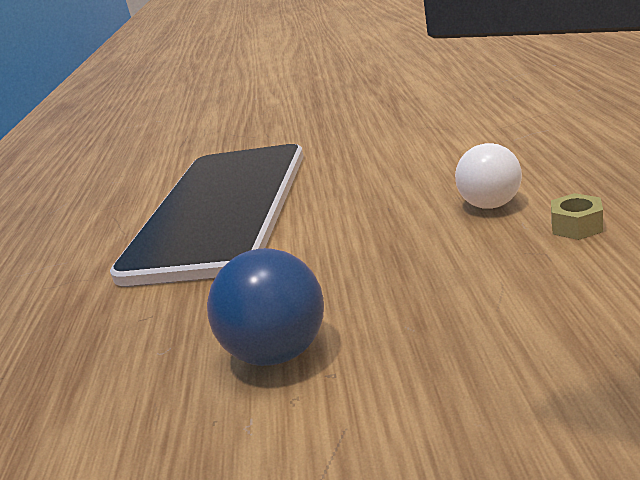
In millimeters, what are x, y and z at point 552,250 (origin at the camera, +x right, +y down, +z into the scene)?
(91, 4, 270)

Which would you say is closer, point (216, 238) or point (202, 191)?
point (216, 238)

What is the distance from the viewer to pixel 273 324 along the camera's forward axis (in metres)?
0.216

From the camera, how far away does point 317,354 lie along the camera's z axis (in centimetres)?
23.9

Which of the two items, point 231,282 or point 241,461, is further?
point 231,282

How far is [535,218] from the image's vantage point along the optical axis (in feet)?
0.969

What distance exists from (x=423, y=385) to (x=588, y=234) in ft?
0.348

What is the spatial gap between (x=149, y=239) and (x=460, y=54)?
0.339 m

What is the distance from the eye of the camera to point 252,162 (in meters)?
0.401

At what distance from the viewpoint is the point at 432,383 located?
0.704ft

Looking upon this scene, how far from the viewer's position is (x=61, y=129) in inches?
23.30

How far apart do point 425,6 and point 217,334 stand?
0.420 ft

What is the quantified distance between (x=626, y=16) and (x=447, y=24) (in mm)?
35

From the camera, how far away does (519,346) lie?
222 mm

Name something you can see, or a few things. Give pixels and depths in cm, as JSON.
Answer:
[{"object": "ball", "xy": [488, 176], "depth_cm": 29.4}]

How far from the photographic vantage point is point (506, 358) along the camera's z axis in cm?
21.8

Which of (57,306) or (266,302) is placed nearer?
(266,302)

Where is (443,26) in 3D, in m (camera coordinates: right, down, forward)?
(0.025, -0.044, 0.141)
